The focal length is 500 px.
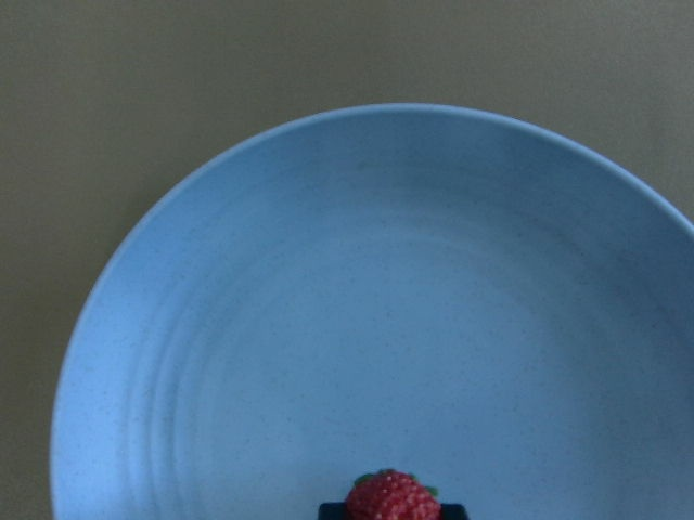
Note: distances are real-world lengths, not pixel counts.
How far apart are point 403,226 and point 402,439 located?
2.89 inches

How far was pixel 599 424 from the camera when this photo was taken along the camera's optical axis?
16.1 centimetres

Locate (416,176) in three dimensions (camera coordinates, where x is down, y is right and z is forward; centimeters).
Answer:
(-2.7, 2.3, 16.7)

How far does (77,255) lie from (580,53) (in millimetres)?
203

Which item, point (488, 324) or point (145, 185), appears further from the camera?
point (145, 185)

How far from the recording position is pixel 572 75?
0.560 ft

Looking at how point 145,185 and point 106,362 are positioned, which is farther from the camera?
point 145,185

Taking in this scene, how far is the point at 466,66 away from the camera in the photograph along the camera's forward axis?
0.581ft

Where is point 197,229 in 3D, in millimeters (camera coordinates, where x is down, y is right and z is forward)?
(-10, -53, 175)

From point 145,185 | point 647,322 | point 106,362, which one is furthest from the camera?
point 145,185

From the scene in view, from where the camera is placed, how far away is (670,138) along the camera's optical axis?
16.4 cm

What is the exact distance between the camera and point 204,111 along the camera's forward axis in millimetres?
195

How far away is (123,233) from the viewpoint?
19.9 centimetres

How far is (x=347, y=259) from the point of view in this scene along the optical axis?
17.8 cm

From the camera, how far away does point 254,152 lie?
0.533ft

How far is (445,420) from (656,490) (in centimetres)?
6.7

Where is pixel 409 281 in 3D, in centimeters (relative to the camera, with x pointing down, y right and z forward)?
(0.8, 2.1, 17.5)

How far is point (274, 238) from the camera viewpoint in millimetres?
180

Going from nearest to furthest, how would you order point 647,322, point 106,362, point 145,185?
point 647,322, point 106,362, point 145,185

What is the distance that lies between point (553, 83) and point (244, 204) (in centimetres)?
11.4

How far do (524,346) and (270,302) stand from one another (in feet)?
0.292

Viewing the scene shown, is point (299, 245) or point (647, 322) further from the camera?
point (299, 245)
